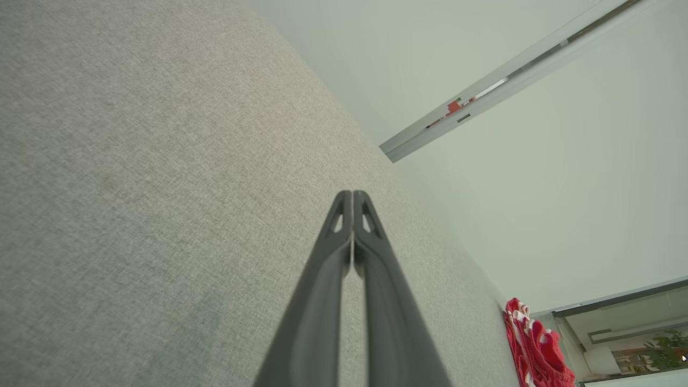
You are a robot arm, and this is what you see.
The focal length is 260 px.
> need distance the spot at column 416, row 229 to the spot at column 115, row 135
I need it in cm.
Roughly 35.6cm.
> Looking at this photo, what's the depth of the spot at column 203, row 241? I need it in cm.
Somewhere near 16.3cm.
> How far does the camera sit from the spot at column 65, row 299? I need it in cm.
11.1cm or so.
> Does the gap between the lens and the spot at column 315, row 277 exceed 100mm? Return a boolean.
False
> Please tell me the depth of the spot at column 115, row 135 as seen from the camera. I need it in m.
0.152m from the camera.
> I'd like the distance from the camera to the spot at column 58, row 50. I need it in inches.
Roughly 5.8in from the viewpoint.
